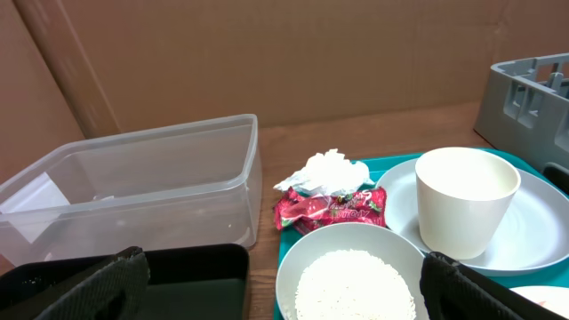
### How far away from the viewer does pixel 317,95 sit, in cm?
Approximately 59.6 cm

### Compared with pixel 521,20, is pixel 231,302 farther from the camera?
No

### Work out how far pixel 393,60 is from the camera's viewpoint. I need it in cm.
Approximately 55.1 cm

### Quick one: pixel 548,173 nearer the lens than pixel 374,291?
No

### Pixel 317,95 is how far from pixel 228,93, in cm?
Approximately 19.0 cm

